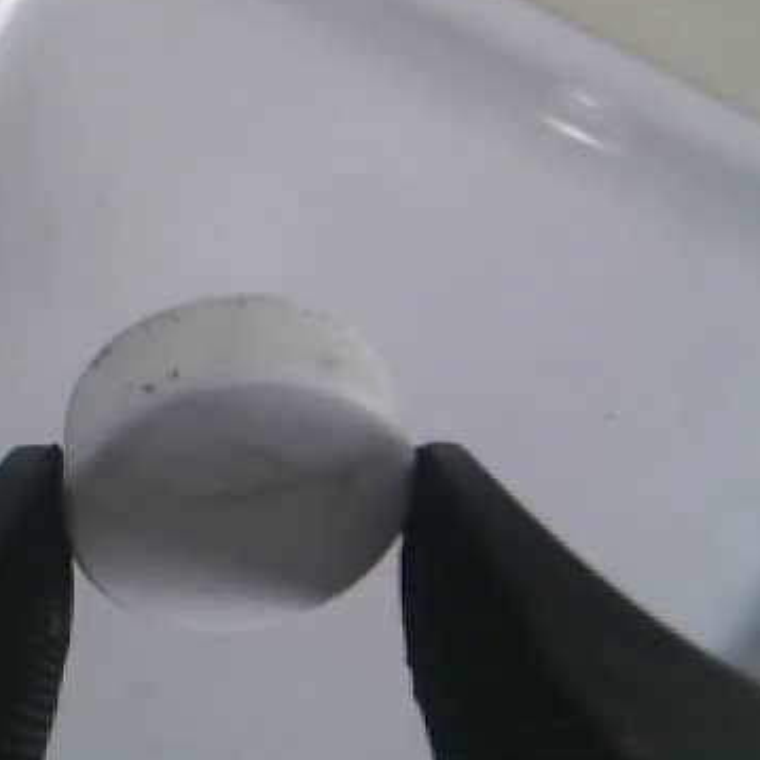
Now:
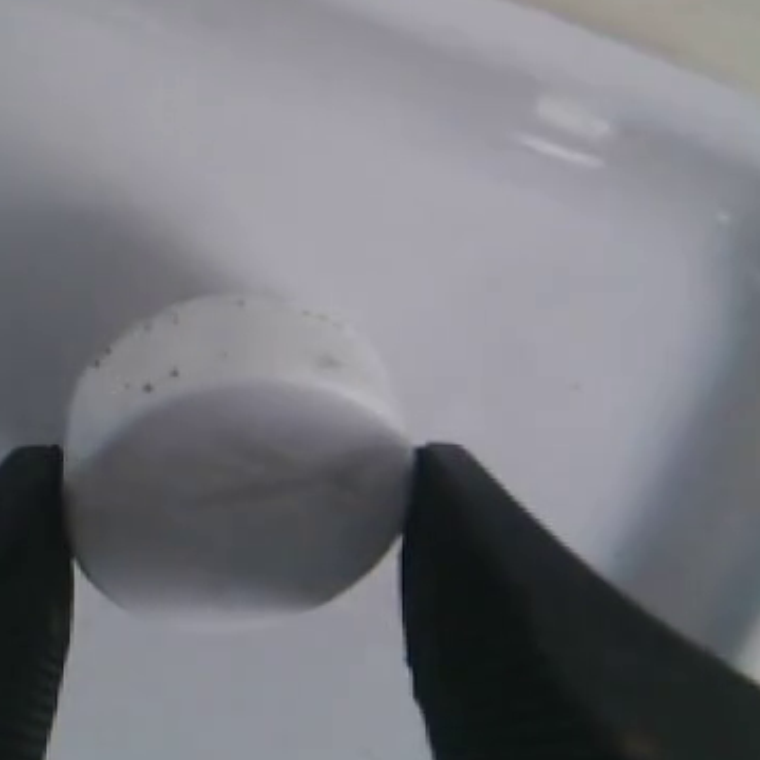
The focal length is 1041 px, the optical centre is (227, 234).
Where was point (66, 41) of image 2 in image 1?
[438, 135]
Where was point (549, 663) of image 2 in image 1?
on the gripper
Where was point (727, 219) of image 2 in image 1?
out of view
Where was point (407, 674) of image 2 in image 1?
on the gripper
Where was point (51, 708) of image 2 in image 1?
on the gripper
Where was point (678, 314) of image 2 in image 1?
out of view
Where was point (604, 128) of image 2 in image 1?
out of view
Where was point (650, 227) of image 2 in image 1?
out of view
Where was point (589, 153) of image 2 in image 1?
out of view
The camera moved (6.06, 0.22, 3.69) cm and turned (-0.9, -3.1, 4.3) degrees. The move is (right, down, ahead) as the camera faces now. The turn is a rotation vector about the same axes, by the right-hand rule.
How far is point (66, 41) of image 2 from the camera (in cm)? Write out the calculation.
In image 1: (438, 135)
Lens distortion: small
Corrected for the turn = (438, 135) rotated by (0.9, 3.1, -4.3) degrees = (489, 99)
Disparity in x = 489 - 66 = 423 px
Pixels from centre = 489 - 227 = 262 px
Depth = (focal length · move right - pixels from centre · move ahead) / disparity = (1041 · 6.06 - 262 · 3.69) / 423 = (6308.46 - 966.78) / 423 = 5341.68 / 423 = 12.6 cm
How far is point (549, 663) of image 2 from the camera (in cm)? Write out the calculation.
In image 1: it moves with the camera, so can't triangulate
Depth by eye ≈ 7.2 cm
